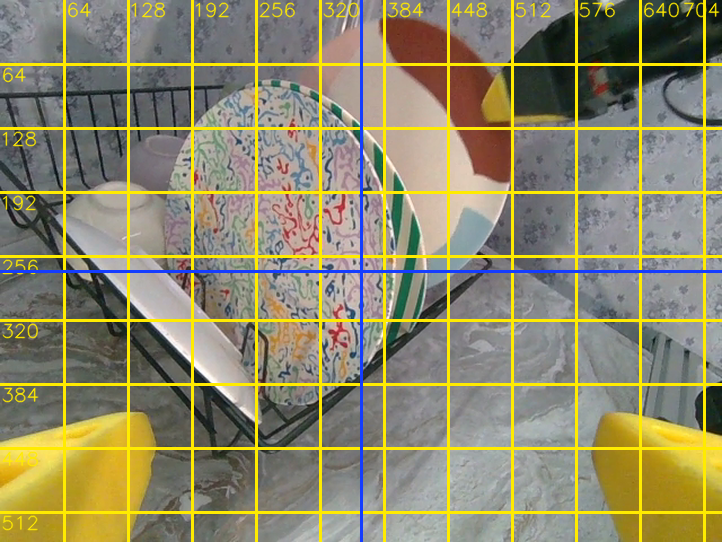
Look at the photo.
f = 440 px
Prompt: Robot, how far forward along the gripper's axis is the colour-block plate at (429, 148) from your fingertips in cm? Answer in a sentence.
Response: The gripper's remaining advance to be level with the colour-block plate at (429, 148) is 33 centimetres.

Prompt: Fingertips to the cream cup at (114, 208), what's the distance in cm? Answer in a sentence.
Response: From the fingertips, the distance to the cream cup at (114, 208) comes to 40 centimetres.

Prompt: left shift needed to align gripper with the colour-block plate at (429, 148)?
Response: nope

